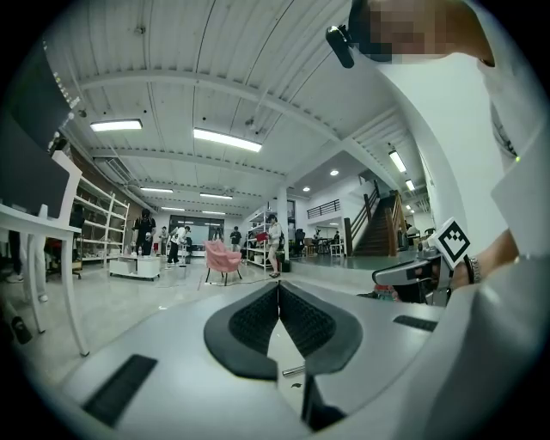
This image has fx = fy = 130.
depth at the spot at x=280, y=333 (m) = 0.87
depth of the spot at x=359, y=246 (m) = 3.95
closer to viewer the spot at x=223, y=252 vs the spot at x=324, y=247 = spot at x=223, y=252
